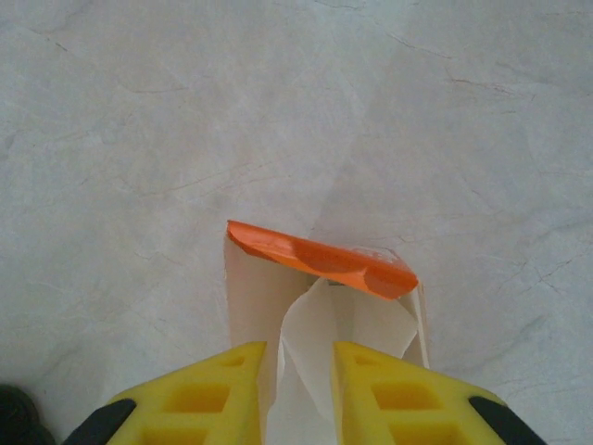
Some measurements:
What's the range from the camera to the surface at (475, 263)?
That's 22.1 cm.
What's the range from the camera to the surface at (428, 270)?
That's 22.1 cm.
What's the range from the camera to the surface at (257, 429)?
That's 7.1 cm.
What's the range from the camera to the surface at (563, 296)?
That's 21.8 cm.
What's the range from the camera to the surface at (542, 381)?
That's 21.4 cm.
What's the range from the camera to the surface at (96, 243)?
That's 22.7 cm.
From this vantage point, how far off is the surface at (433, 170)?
The depth is 22.7 cm.
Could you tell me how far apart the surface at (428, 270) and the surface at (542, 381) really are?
The distance is about 9.3 cm.
